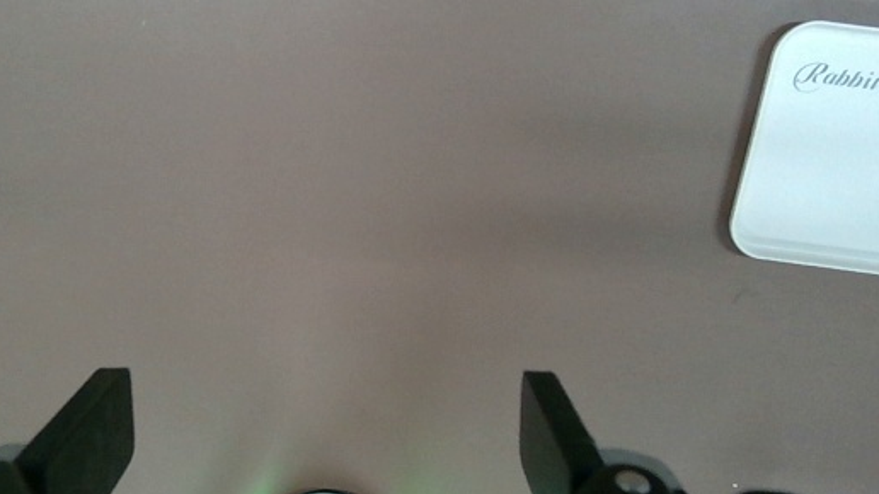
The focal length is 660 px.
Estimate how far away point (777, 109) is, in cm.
59.1
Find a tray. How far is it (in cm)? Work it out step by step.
Pixel: (832, 150)
Opposite edges: (815, 267), (842, 25)
Span in the image = sqrt((842 - 815)^2 + (267 - 25)^2) = 244 px
Real span ≈ 22.4 cm
Distance = focal length * real span / span in the image = 660 * 22.4 / 244 = 60.6 cm
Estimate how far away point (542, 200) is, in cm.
62.6
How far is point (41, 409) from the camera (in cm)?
71.0
